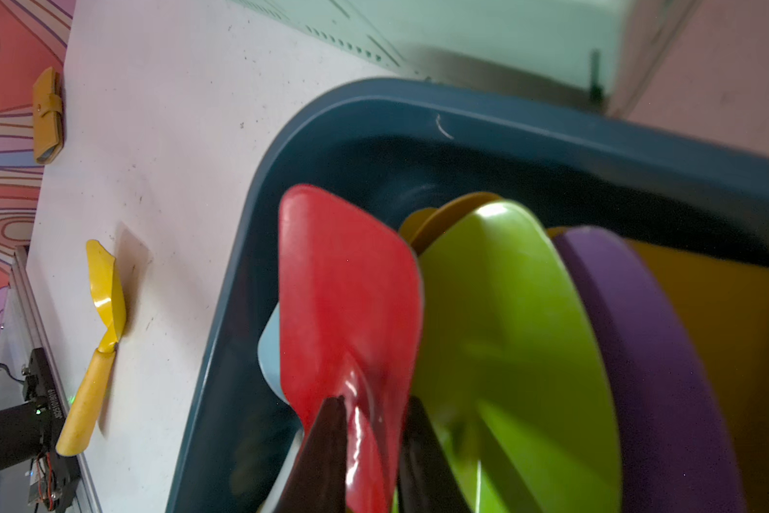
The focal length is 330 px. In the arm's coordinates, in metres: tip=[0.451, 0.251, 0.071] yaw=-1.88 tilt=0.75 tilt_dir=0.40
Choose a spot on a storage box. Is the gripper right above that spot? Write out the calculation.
Storage box: at (506, 131)
Going straight down, the gripper lands at: (379, 417)
Offset right in the picture ≈ 0.039 m
Offset up in the picture ≈ 0.070 m
Picture right, in the arm's axes = (cos(yaw), sin(yaw)) = (cos(-1.88), sin(-1.88)) = (-0.304, -0.953)
Picture up, in the arm's axes = (-sin(yaw), cos(yaw)) = (0.953, -0.304)
Move = offset right × picture right + offset up × picture up = 0.039 × (-0.304, -0.953) + 0.070 × (0.953, -0.304) = (0.055, -0.058) m
New position = tip + move = (0.451, 0.251) + (0.055, -0.058) = (0.506, 0.193) m
Length of the move = √(0.055² + (-0.058)²) = 0.080 m
Lined up (within 0.02 m)? 0.080 ≥ 0.02, so no
